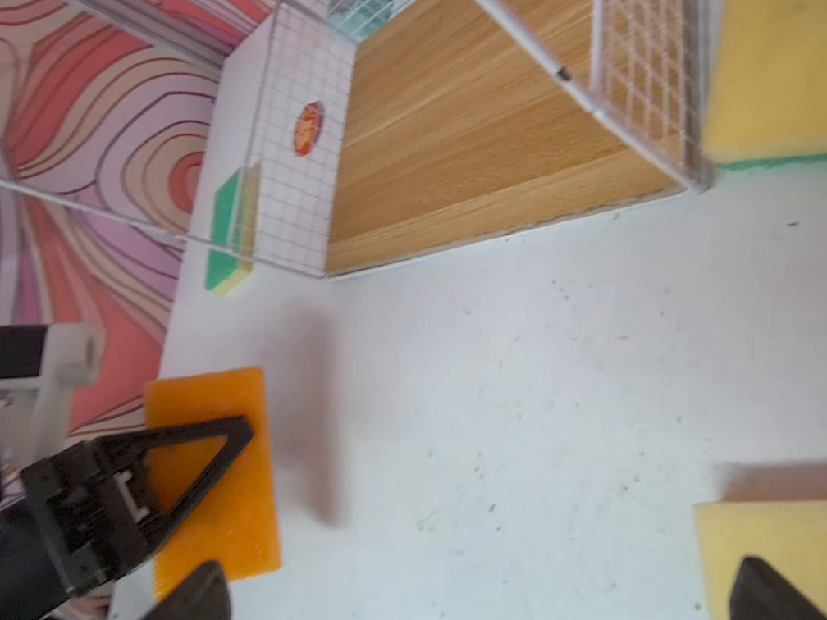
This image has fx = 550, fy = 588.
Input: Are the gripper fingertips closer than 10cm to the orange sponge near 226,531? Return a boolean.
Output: false
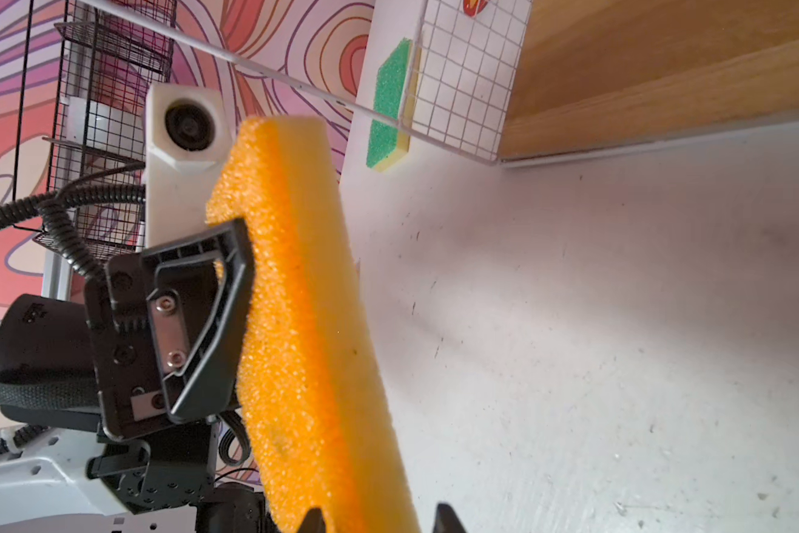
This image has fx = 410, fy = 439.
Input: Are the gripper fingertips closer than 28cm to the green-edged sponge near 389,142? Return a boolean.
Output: false
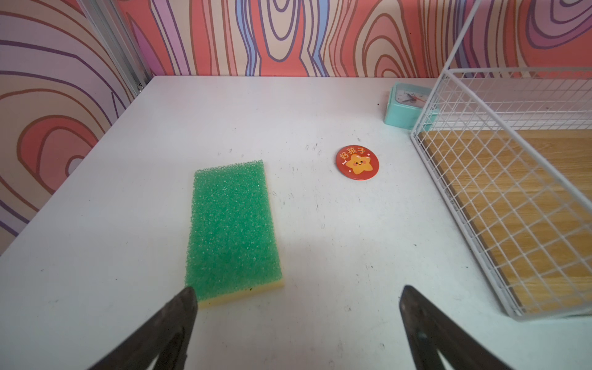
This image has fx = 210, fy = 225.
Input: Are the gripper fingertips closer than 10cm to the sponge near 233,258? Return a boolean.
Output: true
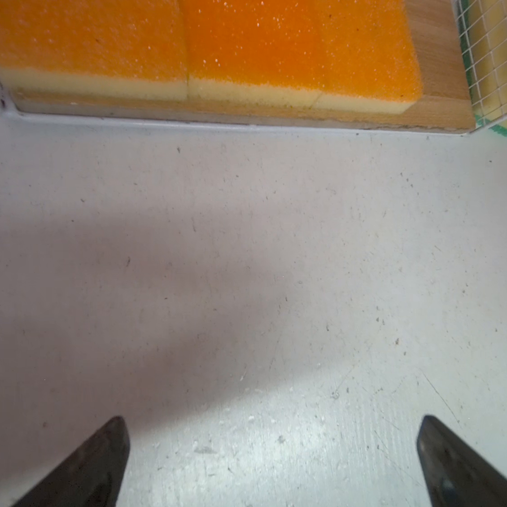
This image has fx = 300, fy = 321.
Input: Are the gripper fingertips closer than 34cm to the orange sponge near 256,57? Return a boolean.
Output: true
